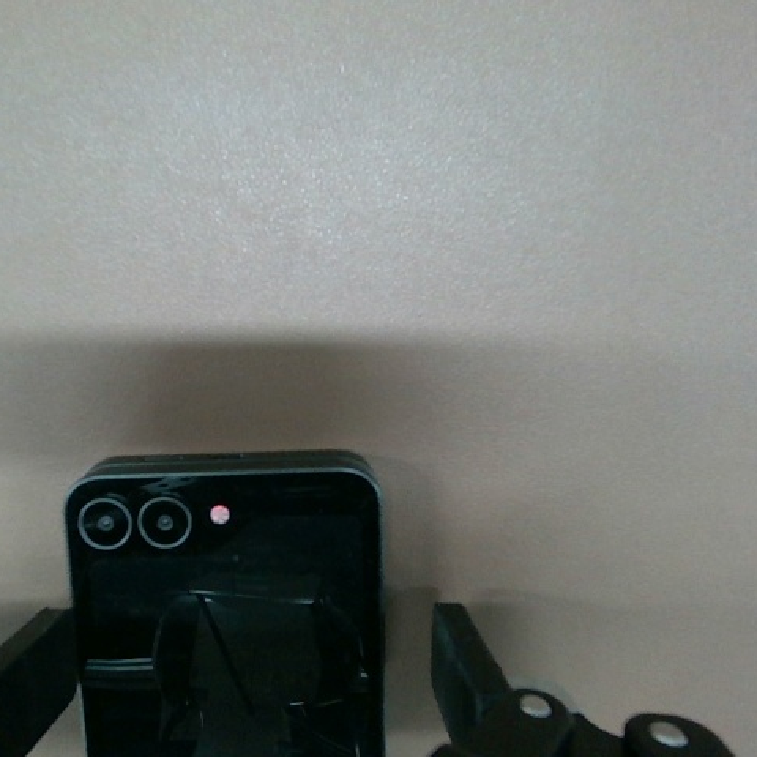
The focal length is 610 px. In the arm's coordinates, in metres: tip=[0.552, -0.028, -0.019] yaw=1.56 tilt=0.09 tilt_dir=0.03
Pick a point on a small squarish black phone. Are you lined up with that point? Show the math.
Small squarish black phone: at (224, 593)
Spot straight below the gripper: (253, 616)
Offset right in the image ≈ -0.004 m
Offset up in the image ≈ 0.022 m
Image right, in the arm's axes = (cos(yaw), sin(yaw)) = (cos(1.56), sin(1.56)) = (0.011, 1.000)
Image up, in the arm's axes = (-sin(yaw), cos(yaw)) = (-1.000, 0.011)
Move = offset right × image right + offset up × image up = -0.004 × (0.011, 1.000) + 0.022 × (-1.000, 0.011) = (-0.022, -0.004) m
Goal = tip + move = (0.552, -0.028) + (-0.022, -0.004) = (0.530, -0.032) m
Distance to move = √((-0.022)² + (-0.004)²) = 0.022 m
Lined up (within 0.02 m)? 0.022 ≥ 0.02, so no
